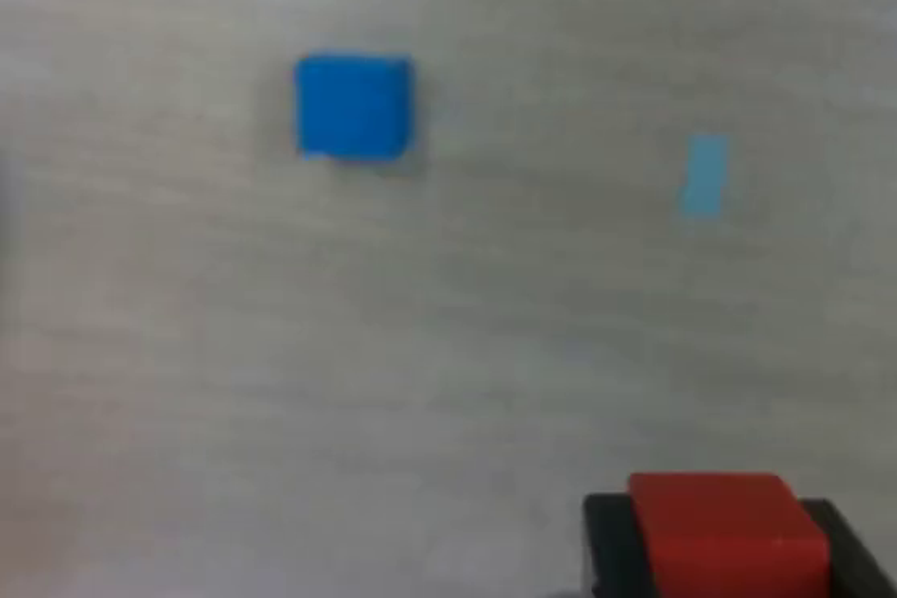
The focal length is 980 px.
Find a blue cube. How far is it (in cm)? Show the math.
Location: (356, 105)
Endpoints: (294, 107), (415, 107)
Size in pixels = 415 - 294 = 121 px
Actual size ~ 3.3 cm
Depth = focal length * actual size / size in pixels = 980 * 3.3 / 121 = 26.7 cm
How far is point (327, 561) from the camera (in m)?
0.317
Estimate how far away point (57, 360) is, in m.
0.303
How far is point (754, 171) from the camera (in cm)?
27.7
